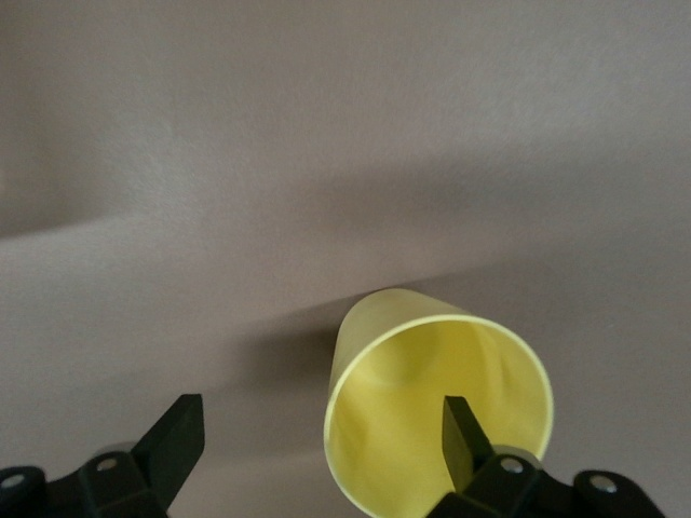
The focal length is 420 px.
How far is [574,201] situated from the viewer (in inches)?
8.44

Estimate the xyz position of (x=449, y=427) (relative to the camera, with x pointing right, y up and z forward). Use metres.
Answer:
(0.034, -0.055, 0.139)

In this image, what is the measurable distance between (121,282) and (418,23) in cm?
18.6

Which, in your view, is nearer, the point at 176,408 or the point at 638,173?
the point at 176,408

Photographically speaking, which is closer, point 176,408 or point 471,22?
point 176,408

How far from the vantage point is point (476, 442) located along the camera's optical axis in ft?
0.386

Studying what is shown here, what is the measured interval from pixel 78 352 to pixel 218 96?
0.465 feet

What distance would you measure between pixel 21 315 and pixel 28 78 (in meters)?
0.109

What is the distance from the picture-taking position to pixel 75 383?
0.678ft

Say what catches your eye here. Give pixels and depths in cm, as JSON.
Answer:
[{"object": "cup", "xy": [432, 400], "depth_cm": 20.3}]

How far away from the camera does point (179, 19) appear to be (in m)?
0.184

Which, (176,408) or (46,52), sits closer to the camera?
(176,408)

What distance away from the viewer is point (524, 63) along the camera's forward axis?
200mm

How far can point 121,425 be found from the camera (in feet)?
0.697

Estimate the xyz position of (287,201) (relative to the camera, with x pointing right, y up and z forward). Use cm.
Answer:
(-2.9, 3.0, 20.1)

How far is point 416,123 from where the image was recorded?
20.1cm

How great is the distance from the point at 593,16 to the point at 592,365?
0.589 ft

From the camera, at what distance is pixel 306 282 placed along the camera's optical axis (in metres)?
0.209
